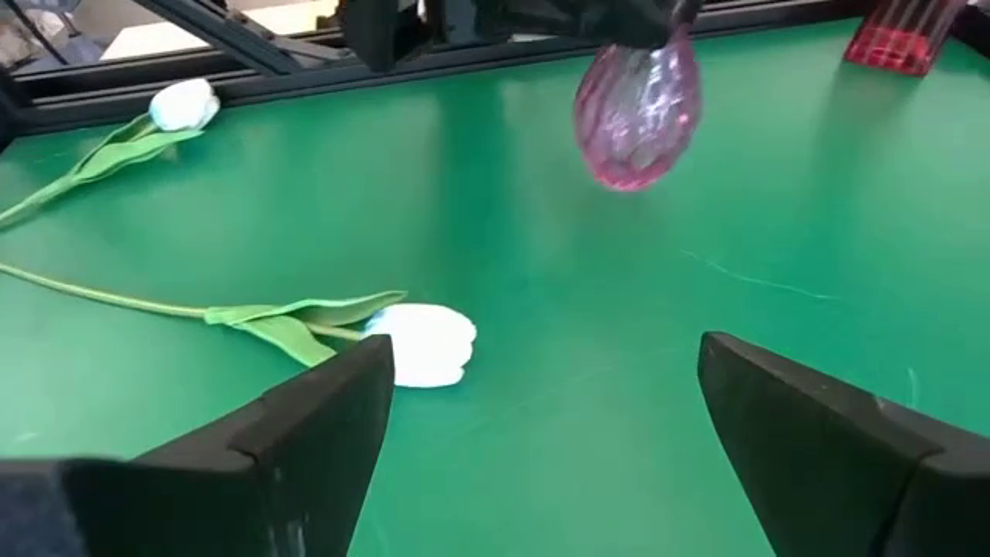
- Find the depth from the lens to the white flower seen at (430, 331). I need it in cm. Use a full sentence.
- Seen from the camera, the white flower seen at (430, 331) lies at a depth of 21.7 centimeters.
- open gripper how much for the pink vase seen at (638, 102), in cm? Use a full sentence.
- From the image, the width of the pink vase seen at (638, 102) is estimated at 5.6 centimeters.
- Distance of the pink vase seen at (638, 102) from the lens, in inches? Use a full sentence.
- The pink vase seen at (638, 102) is at a depth of 8.6 inches.
